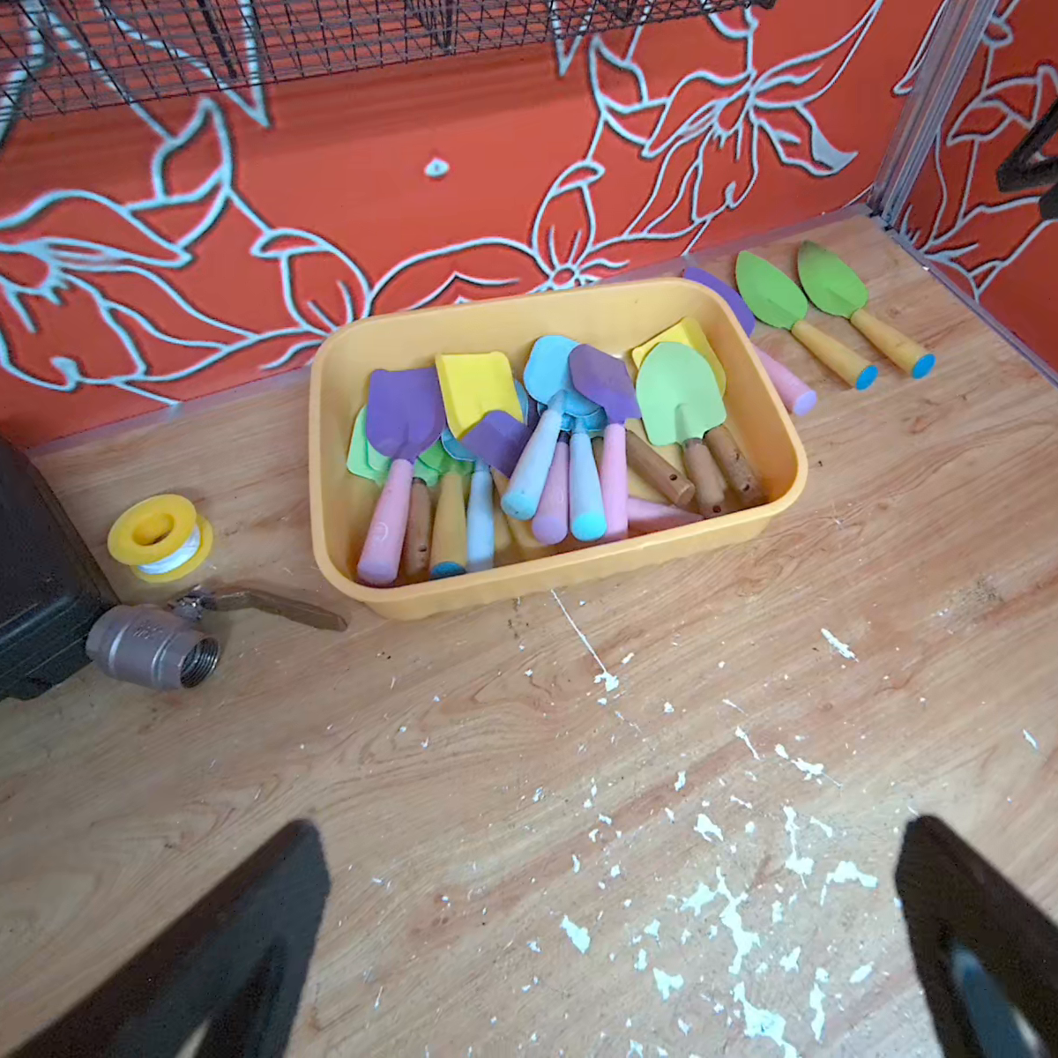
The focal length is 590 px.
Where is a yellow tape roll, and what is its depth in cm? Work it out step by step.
Location: (160, 534)
Edge pixels: (132, 507), (189, 572)
Span in pixels = sqrt((189 - 132)^2 + (572 - 507)^2) = 86 px
Physical span: about 6.2 cm
Distance = focal length * physical span / span in pixels = 590 * 6.2 / 86 = 42.5 cm
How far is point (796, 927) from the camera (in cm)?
35.2
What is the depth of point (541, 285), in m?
0.649
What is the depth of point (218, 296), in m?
0.496
